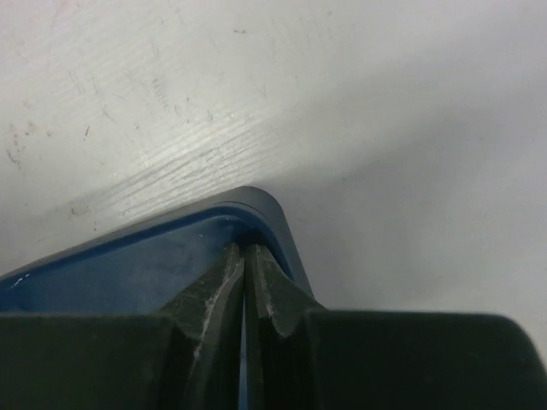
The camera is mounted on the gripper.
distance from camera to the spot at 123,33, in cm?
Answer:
20.1cm
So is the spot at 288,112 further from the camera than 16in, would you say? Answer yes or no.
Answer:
No
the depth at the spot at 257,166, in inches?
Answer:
8.2in
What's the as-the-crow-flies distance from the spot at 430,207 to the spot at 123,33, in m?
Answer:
0.195m
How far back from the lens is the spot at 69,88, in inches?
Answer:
8.2in
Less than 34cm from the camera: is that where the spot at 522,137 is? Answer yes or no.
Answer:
Yes
